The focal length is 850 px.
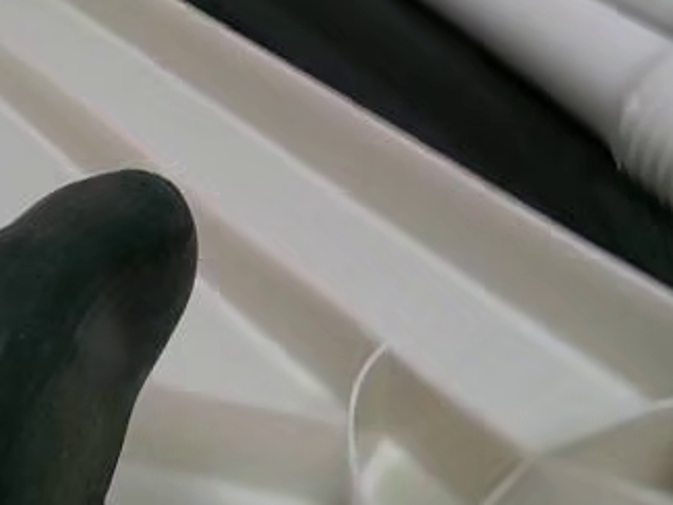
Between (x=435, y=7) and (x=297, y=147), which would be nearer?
(x=297, y=147)

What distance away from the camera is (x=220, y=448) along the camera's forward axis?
0.18 meters

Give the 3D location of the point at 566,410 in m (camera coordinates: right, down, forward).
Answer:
(0.048, 0.033, 0.178)

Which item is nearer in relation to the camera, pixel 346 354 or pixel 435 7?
pixel 346 354

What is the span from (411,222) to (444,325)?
3.3cm

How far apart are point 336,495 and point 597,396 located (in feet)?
0.19

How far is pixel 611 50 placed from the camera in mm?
250

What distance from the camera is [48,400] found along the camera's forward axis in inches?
2.61

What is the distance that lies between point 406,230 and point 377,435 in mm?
58

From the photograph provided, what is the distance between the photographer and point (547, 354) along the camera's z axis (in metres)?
0.19

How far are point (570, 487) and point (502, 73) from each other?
0.16 metres

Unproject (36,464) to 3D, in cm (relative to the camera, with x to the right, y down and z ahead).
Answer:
(-2.2, 1.6, 6.6)

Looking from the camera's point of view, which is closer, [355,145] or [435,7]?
[355,145]

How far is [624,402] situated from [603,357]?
0.01m

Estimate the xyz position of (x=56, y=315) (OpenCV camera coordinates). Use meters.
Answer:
(-0.022, 0.005, 0.069)

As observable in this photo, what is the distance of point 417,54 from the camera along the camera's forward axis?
291mm

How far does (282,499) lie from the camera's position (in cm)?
17.7

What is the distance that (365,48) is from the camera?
294 mm

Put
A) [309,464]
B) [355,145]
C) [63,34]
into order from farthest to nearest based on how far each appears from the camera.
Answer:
[63,34] > [355,145] > [309,464]

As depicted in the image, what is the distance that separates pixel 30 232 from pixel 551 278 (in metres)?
0.15

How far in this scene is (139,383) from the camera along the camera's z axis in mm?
91

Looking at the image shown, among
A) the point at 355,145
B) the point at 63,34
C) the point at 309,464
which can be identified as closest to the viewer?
the point at 309,464

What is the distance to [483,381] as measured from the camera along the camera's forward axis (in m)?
0.19
